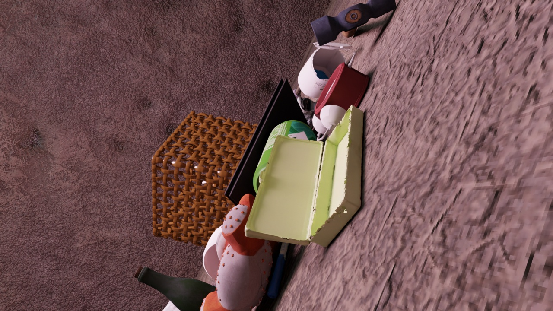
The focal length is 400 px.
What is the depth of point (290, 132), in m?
0.576
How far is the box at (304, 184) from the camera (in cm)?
44.7
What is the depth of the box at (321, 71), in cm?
76.6
